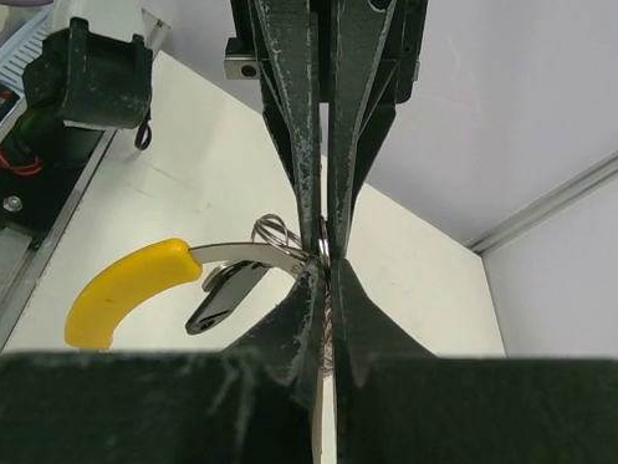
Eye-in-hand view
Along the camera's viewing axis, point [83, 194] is 0.476 m out.
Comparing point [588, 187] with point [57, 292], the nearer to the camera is point [57, 292].
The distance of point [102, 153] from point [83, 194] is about 0.059 m.
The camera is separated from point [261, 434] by 0.038 m.
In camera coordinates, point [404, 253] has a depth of 0.783 m.
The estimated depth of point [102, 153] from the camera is 0.513 m.
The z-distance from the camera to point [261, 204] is 0.630 m.
